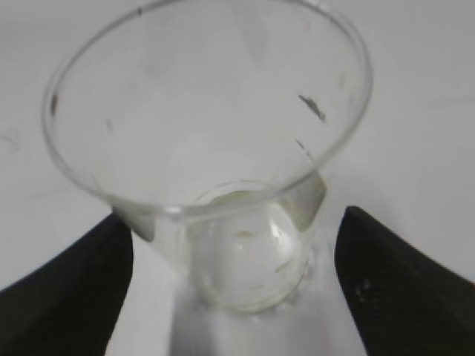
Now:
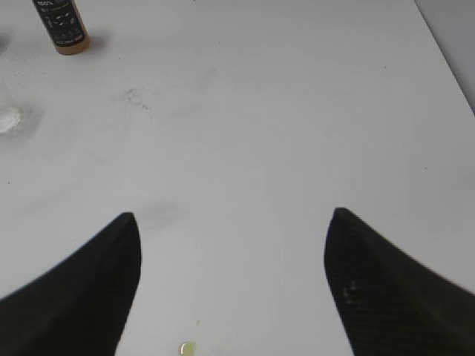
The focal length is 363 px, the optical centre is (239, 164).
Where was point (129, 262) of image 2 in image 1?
on the gripper
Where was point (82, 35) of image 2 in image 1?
out of view
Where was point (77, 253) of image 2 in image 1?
on the gripper
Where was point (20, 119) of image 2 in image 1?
out of view
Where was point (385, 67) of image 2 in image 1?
out of view
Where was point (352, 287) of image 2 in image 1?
on the gripper
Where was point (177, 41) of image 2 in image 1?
[86, 31]
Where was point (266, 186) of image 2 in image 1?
out of view
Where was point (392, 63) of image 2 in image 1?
out of view
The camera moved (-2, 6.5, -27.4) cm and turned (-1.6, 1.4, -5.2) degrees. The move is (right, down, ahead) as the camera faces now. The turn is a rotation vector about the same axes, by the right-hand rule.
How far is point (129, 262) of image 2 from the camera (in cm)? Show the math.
In image 1: it moves with the camera, so can't triangulate
Depth ~ 10.6 cm
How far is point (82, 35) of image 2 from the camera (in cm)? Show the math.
In image 1: out of view, so can't triangulate
Depth ~ 51.8 cm
